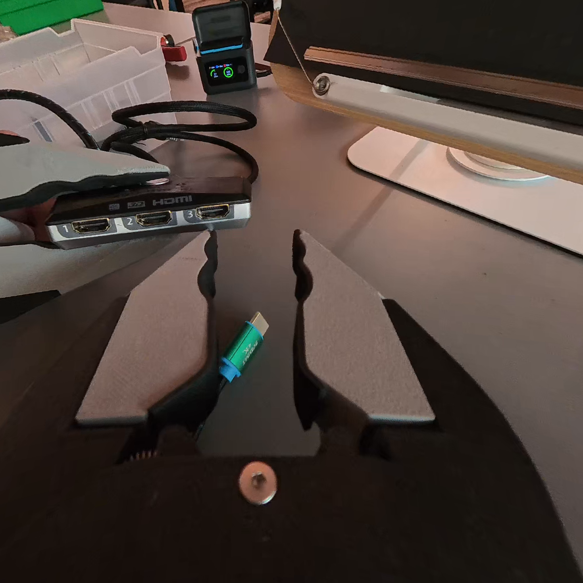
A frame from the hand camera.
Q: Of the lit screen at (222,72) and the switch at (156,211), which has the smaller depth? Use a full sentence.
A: Comparing the lit screen at (222,72) with the switch at (156,211), the nearer to the camera is the switch.
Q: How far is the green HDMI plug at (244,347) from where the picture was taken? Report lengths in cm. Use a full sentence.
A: Relative to the camera, the green HDMI plug at (244,347) sits at a depth of 18.4 centimeters.
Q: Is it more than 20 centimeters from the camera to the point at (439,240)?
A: yes
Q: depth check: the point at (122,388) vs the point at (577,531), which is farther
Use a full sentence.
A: As for the point at (122,388) and the point at (577,531), the farther away is the point at (577,531).
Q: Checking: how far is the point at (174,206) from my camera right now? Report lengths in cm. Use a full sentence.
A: The camera is separated from the point at (174,206) by 13.3 centimeters.
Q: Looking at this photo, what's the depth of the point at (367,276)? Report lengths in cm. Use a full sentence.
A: From the viewpoint of this photo, the point at (367,276) is 22.8 centimeters away.
